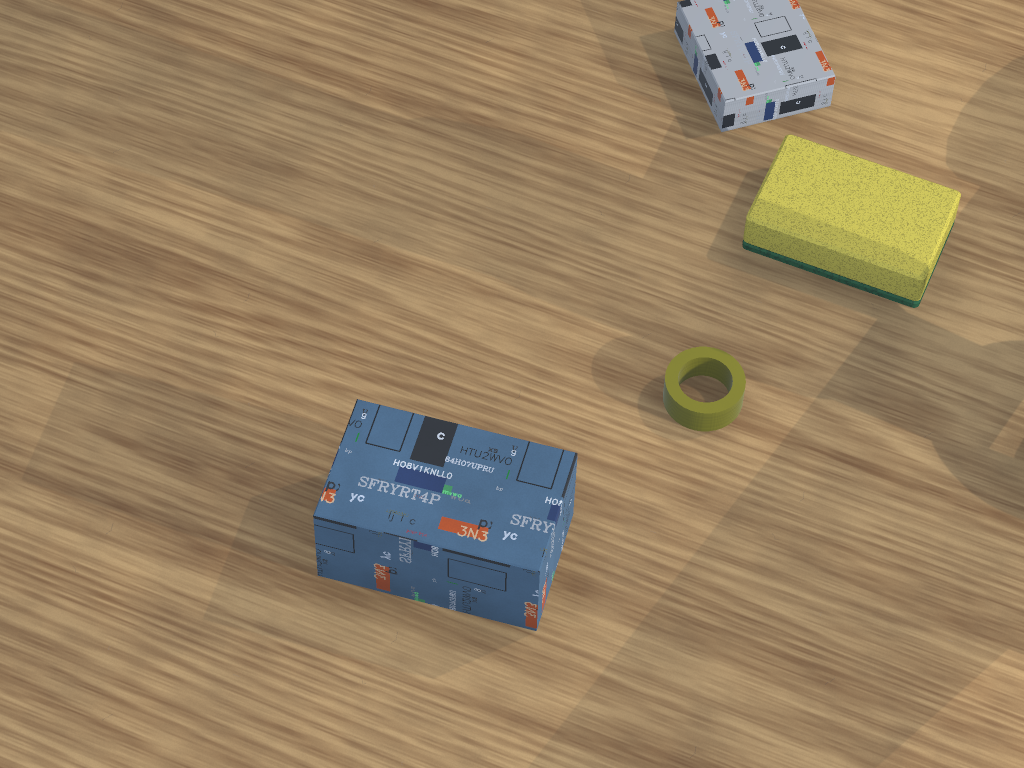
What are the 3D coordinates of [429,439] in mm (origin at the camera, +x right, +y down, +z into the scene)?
(-46, 31, 1509)

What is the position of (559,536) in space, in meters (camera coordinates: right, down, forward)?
(0.026, 0.085, 1.516)

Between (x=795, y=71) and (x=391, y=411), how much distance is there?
0.377 m

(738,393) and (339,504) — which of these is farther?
(738,393)

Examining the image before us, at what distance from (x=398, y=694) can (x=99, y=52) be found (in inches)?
19.76

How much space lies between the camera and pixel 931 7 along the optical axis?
1.785m

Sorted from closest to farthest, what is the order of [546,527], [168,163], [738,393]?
[546,527]
[738,393]
[168,163]

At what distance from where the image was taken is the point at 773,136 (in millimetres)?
1721

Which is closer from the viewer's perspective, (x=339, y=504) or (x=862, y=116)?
(x=339, y=504)

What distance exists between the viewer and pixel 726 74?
170.9 cm

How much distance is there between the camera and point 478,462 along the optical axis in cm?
150.1

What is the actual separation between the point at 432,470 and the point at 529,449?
0.055 meters

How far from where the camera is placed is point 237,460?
157.7cm

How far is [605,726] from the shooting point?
1485mm

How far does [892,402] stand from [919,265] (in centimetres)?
8.6

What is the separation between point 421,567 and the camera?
149.4 centimetres

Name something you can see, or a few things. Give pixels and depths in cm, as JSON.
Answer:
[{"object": "sponge", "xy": [851, 220], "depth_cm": 164.5}]

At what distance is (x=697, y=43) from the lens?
67.87 inches
